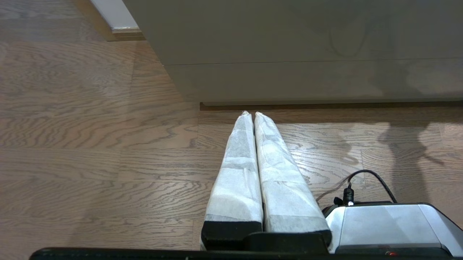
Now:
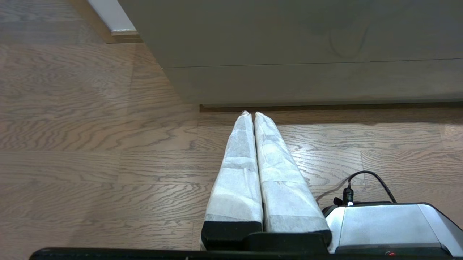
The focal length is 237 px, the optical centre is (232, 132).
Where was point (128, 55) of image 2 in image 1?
[129, 53]
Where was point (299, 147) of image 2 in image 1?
[299, 145]
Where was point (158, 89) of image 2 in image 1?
[159, 87]
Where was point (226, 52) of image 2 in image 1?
[227, 50]
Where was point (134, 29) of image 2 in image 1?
[135, 27]
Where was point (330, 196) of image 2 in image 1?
[330, 195]
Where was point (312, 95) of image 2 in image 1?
[313, 94]
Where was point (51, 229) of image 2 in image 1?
[51, 227]
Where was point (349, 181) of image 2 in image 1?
[349, 180]
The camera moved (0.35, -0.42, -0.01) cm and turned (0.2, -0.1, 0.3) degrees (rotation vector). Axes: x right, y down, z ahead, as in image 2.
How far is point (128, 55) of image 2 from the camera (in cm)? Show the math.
Same point in image 1: (129, 53)
Lens distortion: small
With the camera's turn undone = (129, 53) rotated by (-0.2, 0.1, -0.3) degrees = (129, 55)
Shift in x = 129 - 128 = 1 px, too small to triangulate
Estimated depth ≈ 106.5 cm
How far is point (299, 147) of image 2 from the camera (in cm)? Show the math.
Same point in image 1: (299, 145)
Lens distortion: small
With the camera's turn undone = (299, 145) rotated by (-0.2, 0.1, -0.3) degrees = (300, 145)
Shift in y = 145 - 147 = -2 px, too small to triangulate
Estimated depth ≈ 89.7 cm
